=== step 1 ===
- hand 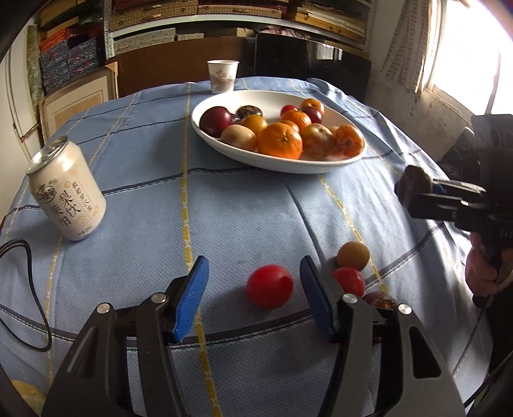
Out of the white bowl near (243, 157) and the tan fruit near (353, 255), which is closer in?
Going with the tan fruit.
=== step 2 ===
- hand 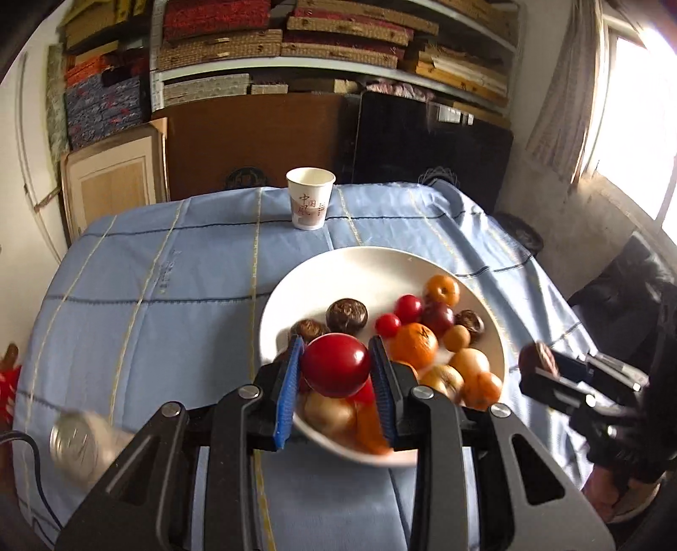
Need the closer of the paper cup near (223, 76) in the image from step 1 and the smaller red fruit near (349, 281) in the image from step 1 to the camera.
It's the smaller red fruit.
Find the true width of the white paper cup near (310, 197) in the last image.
I'd estimate 2.4 inches.
